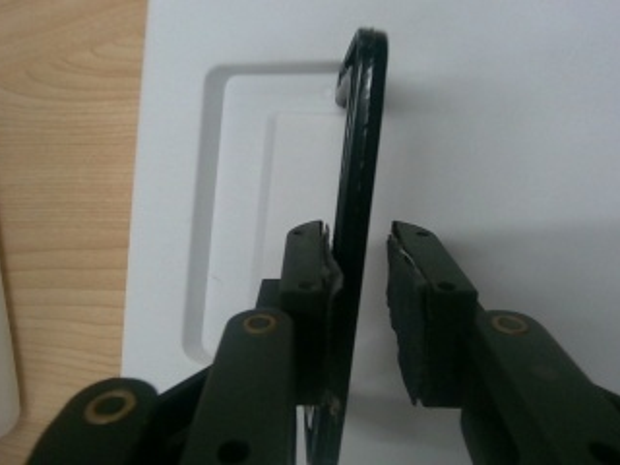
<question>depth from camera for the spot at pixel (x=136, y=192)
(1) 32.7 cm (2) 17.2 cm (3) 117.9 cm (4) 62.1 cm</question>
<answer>(2)</answer>
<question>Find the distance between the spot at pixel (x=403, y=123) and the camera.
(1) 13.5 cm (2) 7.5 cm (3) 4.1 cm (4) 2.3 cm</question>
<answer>(1)</answer>
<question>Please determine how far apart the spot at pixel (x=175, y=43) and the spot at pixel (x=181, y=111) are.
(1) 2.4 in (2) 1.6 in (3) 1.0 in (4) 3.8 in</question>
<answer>(3)</answer>
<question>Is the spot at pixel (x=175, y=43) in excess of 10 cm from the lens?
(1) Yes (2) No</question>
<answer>(1)</answer>
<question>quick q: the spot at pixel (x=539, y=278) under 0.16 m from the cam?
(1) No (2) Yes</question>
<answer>(2)</answer>
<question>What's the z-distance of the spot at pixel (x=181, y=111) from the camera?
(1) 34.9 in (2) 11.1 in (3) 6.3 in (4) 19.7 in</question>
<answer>(3)</answer>
